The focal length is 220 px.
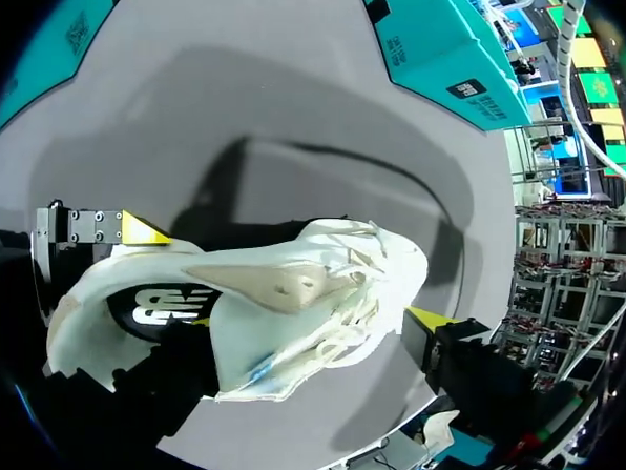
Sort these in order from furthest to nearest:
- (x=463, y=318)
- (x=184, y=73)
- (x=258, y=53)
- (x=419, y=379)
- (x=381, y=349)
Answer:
(x=463, y=318)
(x=419, y=379)
(x=381, y=349)
(x=258, y=53)
(x=184, y=73)

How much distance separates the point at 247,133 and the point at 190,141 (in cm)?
5.0

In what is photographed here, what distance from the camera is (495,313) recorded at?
48.5 centimetres

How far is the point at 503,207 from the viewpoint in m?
0.45

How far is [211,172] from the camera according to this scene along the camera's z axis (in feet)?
0.53

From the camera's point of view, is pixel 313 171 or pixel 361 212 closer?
pixel 313 171

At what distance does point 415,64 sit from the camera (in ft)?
0.64

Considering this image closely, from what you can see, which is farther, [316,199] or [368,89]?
[368,89]

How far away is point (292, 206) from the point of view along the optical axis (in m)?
0.19

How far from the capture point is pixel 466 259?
1.113 feet

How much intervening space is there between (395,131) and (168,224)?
264mm

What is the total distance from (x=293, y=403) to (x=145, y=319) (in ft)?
0.61

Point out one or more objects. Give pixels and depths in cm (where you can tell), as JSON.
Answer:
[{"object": "printed insole", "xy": [164, 303], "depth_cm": 11.4}, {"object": "tongue", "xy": [269, 287]}]

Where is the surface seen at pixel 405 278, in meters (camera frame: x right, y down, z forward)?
(0.074, 0.035, 0.165)

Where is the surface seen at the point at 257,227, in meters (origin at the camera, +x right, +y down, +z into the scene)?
(-0.046, -0.006, 0.181)

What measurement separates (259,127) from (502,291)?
775 millimetres

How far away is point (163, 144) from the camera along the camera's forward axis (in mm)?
141

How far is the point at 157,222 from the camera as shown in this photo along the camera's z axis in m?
0.14
